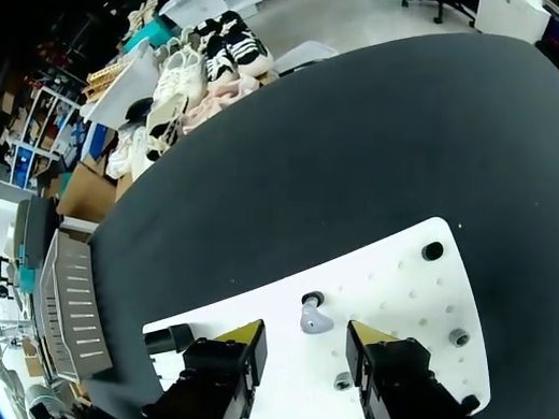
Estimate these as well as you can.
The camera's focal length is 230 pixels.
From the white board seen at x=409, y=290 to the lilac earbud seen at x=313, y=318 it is 63 mm.
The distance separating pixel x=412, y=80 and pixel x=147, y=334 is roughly 330 mm.
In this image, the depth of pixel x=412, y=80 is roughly 159 mm.
